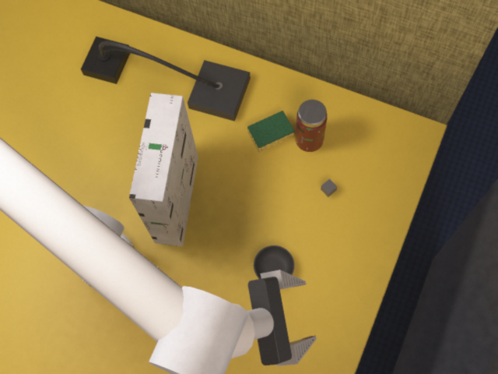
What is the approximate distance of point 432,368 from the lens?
1.521m

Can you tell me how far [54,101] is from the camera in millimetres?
1564

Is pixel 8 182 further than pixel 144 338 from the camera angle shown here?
No

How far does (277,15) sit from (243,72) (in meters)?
0.173

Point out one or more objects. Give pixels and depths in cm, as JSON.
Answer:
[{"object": "block", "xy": [328, 188], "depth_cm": 144.0}, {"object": "bowl", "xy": [273, 260], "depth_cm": 140.8}]

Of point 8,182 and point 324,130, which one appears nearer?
point 8,182

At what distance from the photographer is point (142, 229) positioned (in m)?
1.447

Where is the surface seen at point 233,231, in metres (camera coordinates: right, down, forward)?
(-0.032, 0.093, 1.438)

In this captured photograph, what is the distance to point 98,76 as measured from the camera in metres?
1.566

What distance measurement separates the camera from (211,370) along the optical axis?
82.1cm

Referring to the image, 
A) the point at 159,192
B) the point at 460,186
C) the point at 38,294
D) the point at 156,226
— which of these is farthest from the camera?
the point at 460,186

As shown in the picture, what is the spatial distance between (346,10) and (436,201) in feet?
3.652

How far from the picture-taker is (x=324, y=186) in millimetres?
1442

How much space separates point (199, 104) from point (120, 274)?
2.385ft

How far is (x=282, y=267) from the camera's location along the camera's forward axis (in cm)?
140.2

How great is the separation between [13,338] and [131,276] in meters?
0.649

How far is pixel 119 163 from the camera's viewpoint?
1.504 meters

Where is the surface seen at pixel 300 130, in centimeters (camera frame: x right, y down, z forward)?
(10.6, -11.5, 141.4)
